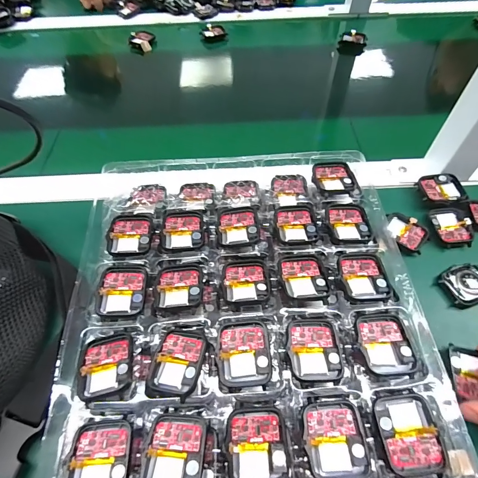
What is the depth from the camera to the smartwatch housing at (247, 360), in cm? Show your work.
Edges: (244, 323), (244, 387)
Actual size across the line of sight: about 4.5 cm
Apparent size = 387 - 323 = 64 px
Focal length: about 320 px
Distance from the camera = focal length * actual size / apparent size = 320 * 4.5 / 64 = 22.5 cm
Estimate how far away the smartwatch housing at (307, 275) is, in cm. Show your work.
Edges: (280, 278), (326, 278)
Actual size across the line of sight: about 3.7 cm
Apparent size = 326 - 280 = 46 px
Distance from the camera = focal length * actual size / apparent size = 320 * 3.7 / 46 = 25.7 cm
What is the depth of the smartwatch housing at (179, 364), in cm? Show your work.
Edges: (186, 331), (167, 397)
Actual size across the line of sight: about 4.8 cm
Apparent size = sqrt((186 - 167)^2 + (397 - 331)^2) = 69 px
Distance from the camera = focal length * actual size / apparent size = 320 * 4.8 / 69 = 22.3 cm
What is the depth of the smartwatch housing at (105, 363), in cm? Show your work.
Edges: (105, 339), (105, 395)
Actual size across the line of sight: about 4.0 cm
Apparent size = 395 - 339 = 56 px
Distance from the camera = focal length * actual size / apparent size = 320 * 4.0 / 56 = 22.9 cm
